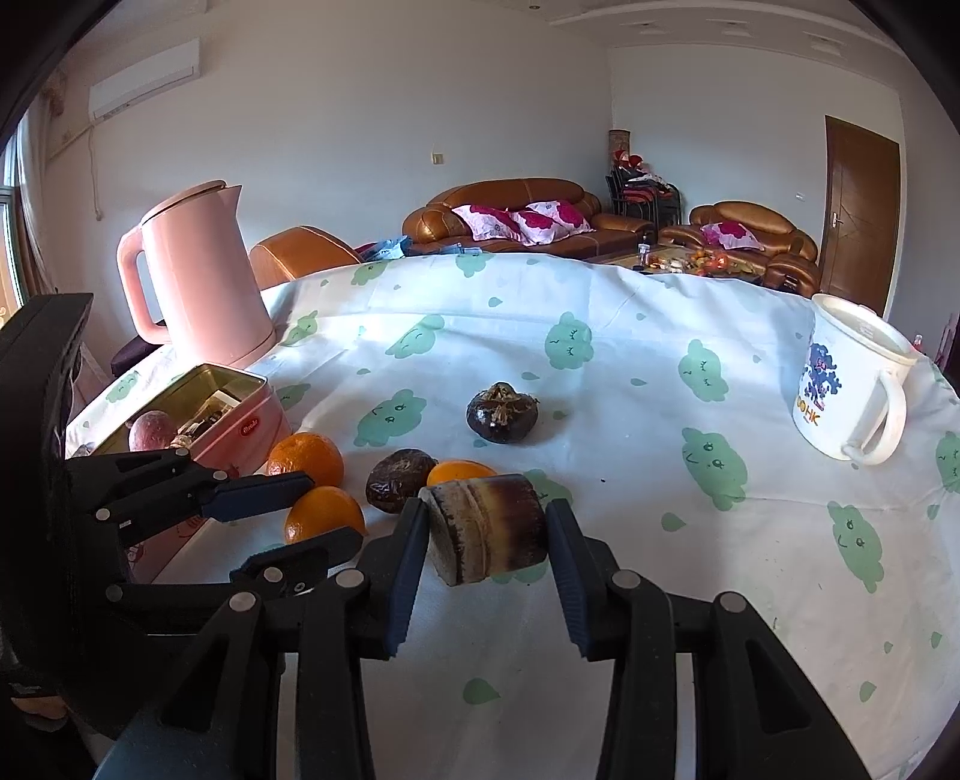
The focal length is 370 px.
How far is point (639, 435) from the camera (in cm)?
22.0
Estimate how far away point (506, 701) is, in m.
0.108
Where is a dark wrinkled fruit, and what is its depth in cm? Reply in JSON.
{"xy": [398, 477], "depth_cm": 17.8}
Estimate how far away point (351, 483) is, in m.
0.208
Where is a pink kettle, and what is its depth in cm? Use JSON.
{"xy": [211, 304], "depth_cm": 31.6}
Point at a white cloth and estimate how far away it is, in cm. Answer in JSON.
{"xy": [605, 342], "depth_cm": 31.3}
